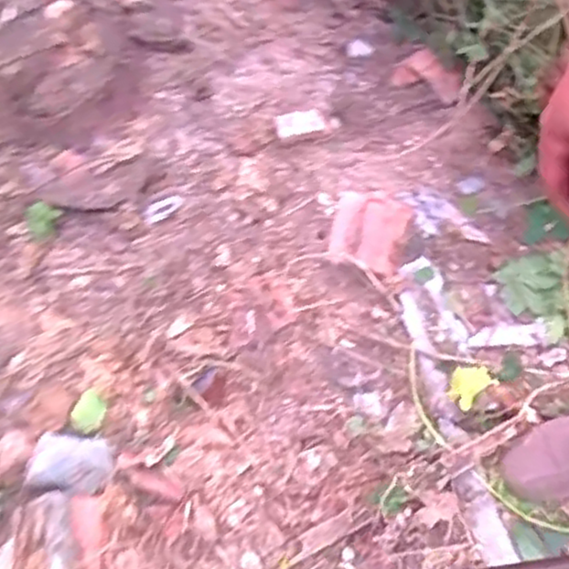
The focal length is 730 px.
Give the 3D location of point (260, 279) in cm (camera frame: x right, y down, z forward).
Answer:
(-3.7, -0.8, 113.1)

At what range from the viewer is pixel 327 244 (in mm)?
1139

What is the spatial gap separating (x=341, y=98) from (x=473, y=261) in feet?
1.257

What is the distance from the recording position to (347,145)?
122.7 cm

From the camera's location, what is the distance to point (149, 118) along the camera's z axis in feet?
4.103

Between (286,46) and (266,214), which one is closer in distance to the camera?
(266,214)

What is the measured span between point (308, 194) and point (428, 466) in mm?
466

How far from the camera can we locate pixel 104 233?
119.4 cm

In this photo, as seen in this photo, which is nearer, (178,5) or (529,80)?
(529,80)

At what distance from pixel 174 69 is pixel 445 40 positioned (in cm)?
48.1

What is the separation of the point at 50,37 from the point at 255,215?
17.82 inches

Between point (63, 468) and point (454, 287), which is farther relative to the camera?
point (454, 287)

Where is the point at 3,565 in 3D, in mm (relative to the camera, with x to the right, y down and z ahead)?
(-360, 360, 971)

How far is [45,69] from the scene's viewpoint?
3.885ft

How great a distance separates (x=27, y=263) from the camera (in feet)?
3.882

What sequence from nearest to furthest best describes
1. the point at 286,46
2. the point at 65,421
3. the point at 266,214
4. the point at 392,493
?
the point at 392,493, the point at 65,421, the point at 266,214, the point at 286,46

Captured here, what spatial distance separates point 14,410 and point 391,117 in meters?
0.764

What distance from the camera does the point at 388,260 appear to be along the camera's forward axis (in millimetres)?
1121

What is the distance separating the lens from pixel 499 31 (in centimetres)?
103.6

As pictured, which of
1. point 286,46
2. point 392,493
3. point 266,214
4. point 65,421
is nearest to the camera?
point 392,493

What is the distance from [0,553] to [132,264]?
1.461ft

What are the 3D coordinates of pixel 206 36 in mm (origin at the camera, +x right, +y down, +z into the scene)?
(-146, -464, 1344)

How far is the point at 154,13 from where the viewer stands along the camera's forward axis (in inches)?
52.87
